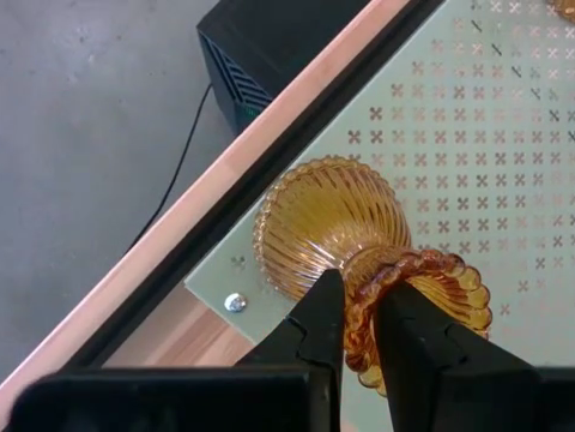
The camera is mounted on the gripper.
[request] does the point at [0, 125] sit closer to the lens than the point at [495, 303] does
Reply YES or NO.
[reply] NO.
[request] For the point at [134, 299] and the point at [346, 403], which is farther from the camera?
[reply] The point at [134, 299].
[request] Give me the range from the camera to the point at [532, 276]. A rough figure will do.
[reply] 19 centimetres.
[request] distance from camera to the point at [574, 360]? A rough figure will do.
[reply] 20 centimetres.
